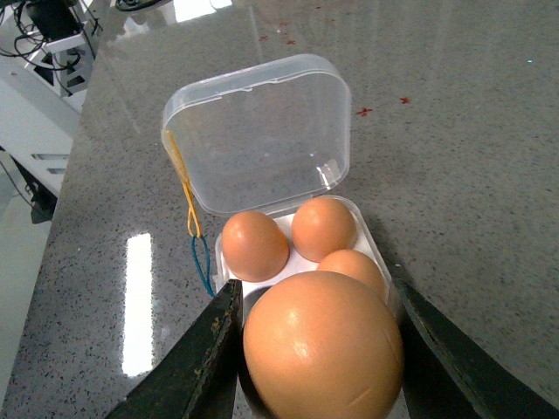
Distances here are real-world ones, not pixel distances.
dist the point at (x=485, y=17) to the point at (x=229, y=80):
0.460 metres
Euclidean distance the point at (x=233, y=309) to the point at (x=410, y=25):
0.528 metres
the point at (x=541, y=25)/the point at (x=454, y=305) closer to camera:
the point at (x=454, y=305)
estimated depth of the point at (x=229, y=80):
0.167 metres
the point at (x=233, y=309) or the point at (x=410, y=25) in front:
the point at (x=233, y=309)
distance camera to the point at (x=485, y=17):
0.458 metres
camera depth of the point at (x=458, y=258):
0.237 metres
